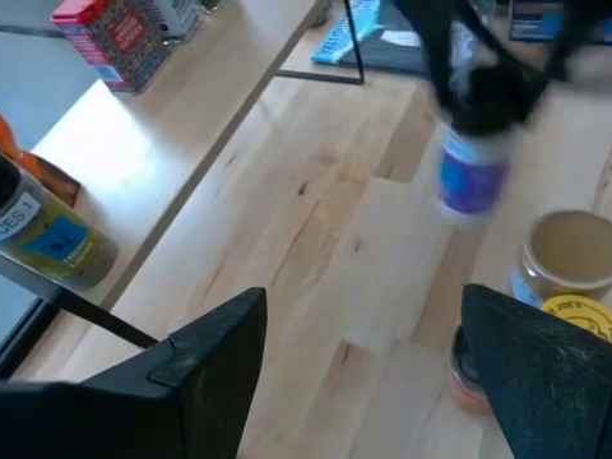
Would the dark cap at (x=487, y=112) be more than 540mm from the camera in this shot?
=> No
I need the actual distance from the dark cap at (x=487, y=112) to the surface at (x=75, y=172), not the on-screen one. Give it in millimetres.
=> 328
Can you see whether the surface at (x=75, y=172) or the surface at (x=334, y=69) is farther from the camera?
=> surface at (x=334, y=69)
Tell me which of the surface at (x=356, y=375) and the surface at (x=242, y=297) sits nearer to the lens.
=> surface at (x=242, y=297)
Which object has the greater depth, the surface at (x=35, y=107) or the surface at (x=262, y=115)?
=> surface at (x=35, y=107)
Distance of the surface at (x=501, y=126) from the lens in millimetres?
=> 224
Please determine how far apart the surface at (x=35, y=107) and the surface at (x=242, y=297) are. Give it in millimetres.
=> 2850
